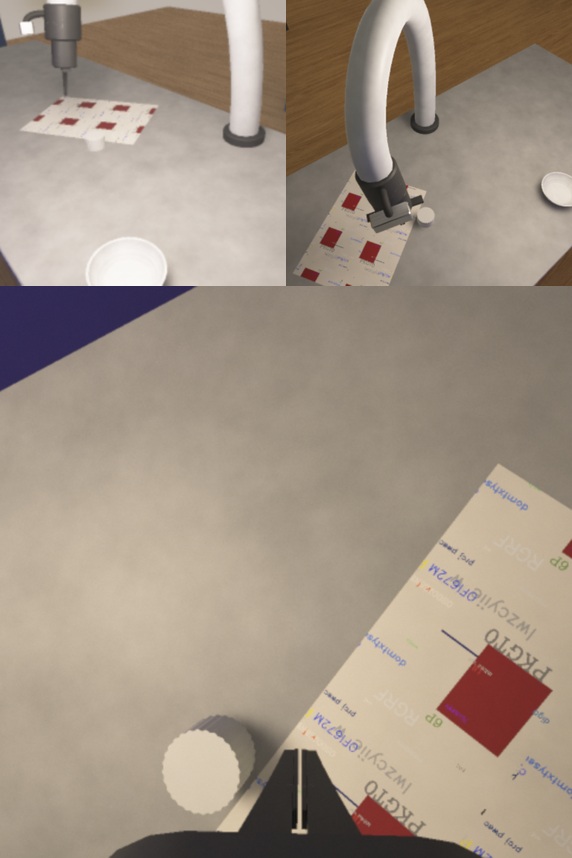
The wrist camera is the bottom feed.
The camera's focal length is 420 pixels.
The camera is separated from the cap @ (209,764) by 21.5 cm.
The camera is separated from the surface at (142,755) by 25.3 cm.
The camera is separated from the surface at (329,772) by 22.8 cm.
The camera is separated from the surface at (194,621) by 25.0 cm.
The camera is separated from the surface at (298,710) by 23.4 cm.
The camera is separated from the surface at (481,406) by 22.1 cm.
